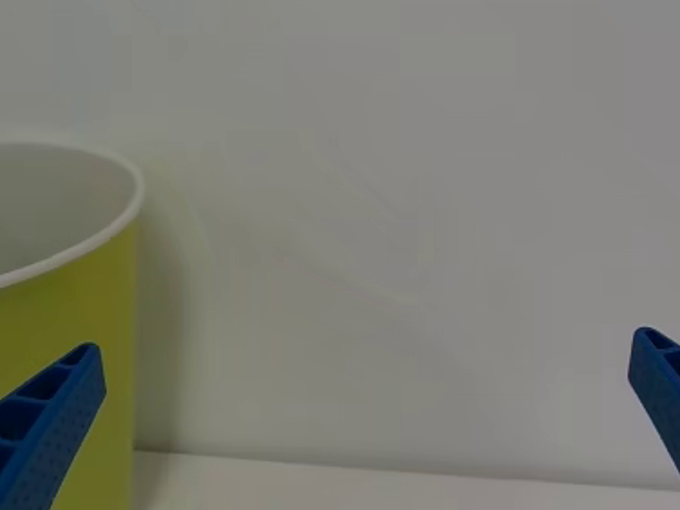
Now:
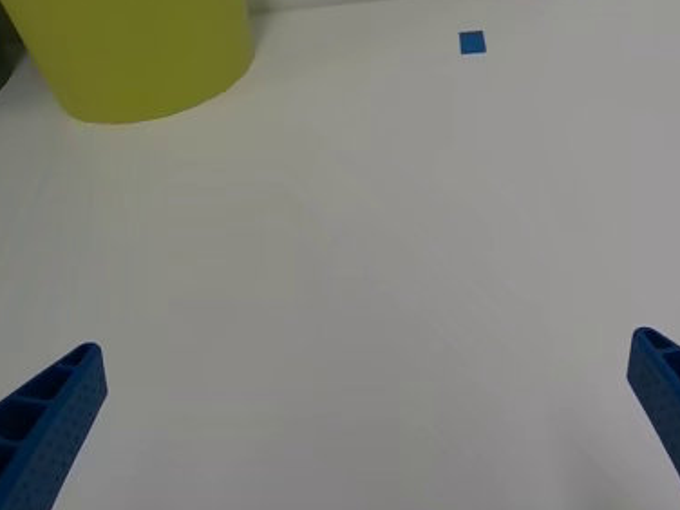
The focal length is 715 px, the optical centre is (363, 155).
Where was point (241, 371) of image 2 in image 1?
out of view
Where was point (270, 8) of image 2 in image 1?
[172, 447]
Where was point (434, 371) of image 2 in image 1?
out of view
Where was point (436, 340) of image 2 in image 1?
out of view
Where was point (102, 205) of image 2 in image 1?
out of view
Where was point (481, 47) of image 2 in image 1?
out of view
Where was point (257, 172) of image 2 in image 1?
out of view
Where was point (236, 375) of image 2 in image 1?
out of view
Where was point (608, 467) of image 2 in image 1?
out of view
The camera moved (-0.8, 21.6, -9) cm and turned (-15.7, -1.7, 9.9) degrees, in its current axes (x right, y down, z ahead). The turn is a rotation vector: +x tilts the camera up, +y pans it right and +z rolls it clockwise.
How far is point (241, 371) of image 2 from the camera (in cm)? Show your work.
In image 1: out of view, so can't triangulate
Depth by eye: about 31.1 cm
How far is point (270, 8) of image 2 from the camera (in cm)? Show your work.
In image 1: (172, 447)
Lens distortion: small
Without the rotation = (172, 447) rotated by (15.7, 1.7, -9.9) degrees = (240, 260)
Shift in y = 260 - 8 = 252 px
Pixels from centre = 260 - 155 = 105 px
Depth = (focal length * move down - pixels from centre * move ahead) / shift = (715 * 21.6 - 105 * (-9)) / 252 = (15444 - (-945)) / 252 = 16389 / 252 = 65.0 cm
